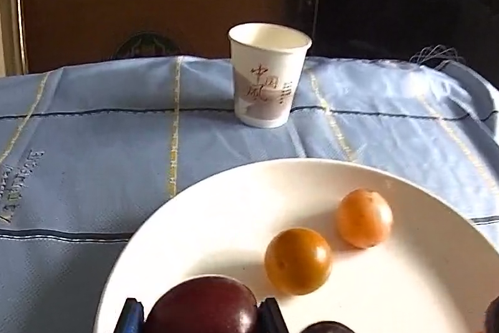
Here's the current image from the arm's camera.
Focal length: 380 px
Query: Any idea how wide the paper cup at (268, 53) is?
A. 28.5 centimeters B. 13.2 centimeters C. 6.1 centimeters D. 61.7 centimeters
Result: C. 6.1 centimeters
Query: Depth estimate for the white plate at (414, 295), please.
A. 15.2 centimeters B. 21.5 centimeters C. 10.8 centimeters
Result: B. 21.5 centimeters
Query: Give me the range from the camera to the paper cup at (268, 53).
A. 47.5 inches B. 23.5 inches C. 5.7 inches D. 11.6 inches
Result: D. 11.6 inches
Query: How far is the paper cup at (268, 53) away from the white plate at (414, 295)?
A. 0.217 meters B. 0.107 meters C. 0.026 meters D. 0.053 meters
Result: A. 0.217 meters
